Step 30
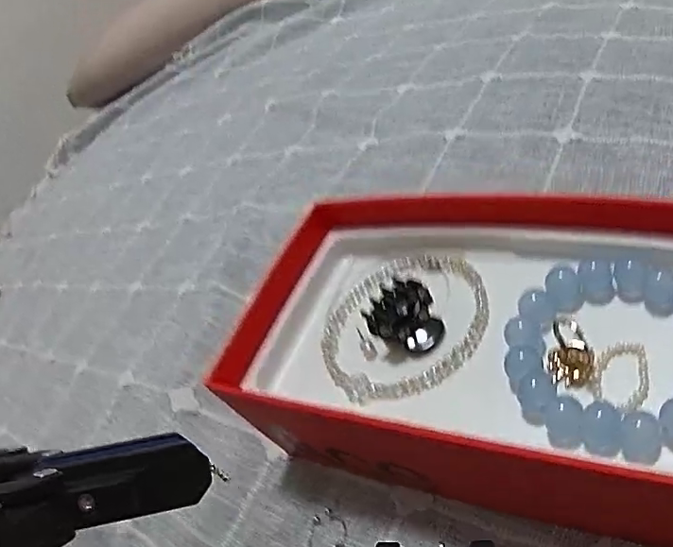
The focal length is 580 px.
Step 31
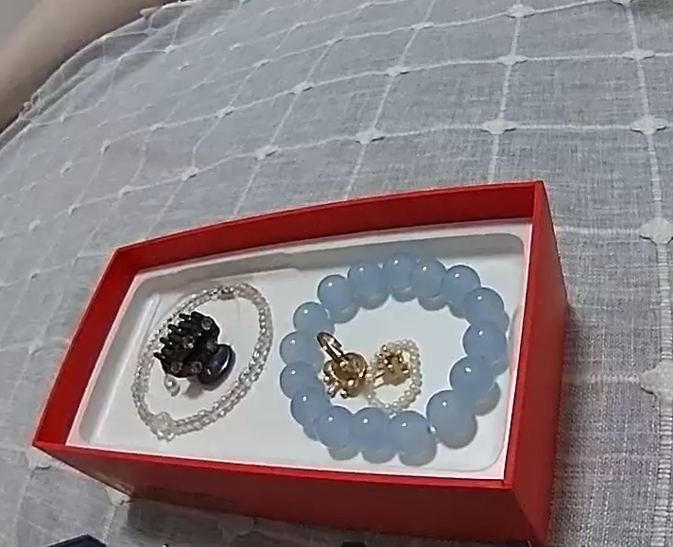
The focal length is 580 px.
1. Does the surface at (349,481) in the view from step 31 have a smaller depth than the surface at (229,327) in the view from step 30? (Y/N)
Y
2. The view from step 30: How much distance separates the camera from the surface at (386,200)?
22.8 centimetres
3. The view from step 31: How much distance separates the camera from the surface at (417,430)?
14.5 centimetres
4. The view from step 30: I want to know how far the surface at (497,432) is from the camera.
16.1 centimetres
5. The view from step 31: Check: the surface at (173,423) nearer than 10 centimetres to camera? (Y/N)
N
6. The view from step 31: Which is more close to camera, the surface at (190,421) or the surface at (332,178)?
The surface at (190,421)
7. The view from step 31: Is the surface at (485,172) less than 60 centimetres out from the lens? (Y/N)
Y
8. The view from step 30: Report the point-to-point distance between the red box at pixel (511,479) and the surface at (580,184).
17.5 centimetres
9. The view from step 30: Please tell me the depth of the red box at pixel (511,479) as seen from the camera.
14.5 centimetres
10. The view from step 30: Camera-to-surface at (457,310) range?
19.8 centimetres
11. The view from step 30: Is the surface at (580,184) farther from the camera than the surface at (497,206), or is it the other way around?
The surface at (580,184)
